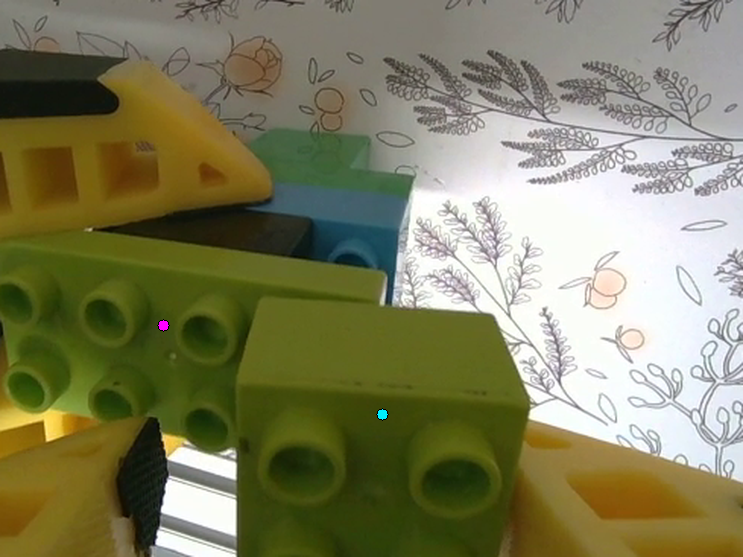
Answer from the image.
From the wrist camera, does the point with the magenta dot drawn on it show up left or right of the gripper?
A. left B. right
A
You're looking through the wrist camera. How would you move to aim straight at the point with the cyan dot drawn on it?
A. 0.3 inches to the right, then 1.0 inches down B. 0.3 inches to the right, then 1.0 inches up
B
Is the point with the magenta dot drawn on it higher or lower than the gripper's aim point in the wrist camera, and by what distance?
0.7 inches up
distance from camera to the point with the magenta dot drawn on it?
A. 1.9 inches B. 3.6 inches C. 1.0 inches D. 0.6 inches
B
